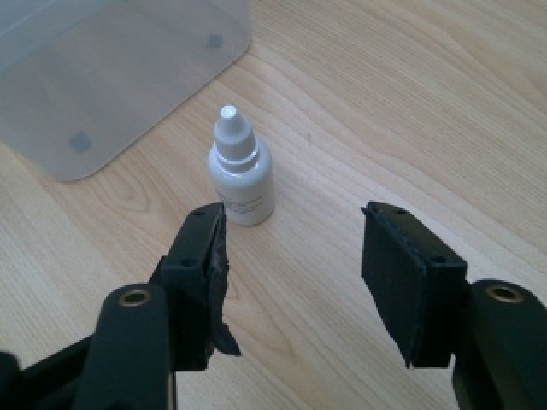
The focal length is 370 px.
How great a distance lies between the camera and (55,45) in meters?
0.16

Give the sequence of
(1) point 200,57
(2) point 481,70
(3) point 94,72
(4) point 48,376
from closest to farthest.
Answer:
(4) point 48,376, (3) point 94,72, (1) point 200,57, (2) point 481,70

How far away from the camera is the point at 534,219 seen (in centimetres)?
21.0

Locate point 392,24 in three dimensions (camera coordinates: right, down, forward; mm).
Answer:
(87, -132, 273)

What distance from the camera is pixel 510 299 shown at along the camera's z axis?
6.7cm

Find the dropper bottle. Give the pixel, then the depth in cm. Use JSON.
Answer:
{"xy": [241, 171], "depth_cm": 16.6}

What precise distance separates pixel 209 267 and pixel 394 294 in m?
0.04

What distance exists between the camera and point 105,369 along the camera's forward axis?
0.168ft

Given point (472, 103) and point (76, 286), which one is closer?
point (76, 286)

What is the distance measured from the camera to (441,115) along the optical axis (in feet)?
0.79

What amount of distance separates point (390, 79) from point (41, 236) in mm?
241

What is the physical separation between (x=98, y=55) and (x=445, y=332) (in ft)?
0.60

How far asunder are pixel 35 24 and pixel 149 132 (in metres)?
0.10

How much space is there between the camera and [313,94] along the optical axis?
0.25 meters

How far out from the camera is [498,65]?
255 millimetres

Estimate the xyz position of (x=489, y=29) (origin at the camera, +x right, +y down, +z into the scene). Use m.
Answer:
(0.155, -0.125, 0.268)

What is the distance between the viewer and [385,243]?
89 mm

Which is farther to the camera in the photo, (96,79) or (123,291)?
(96,79)
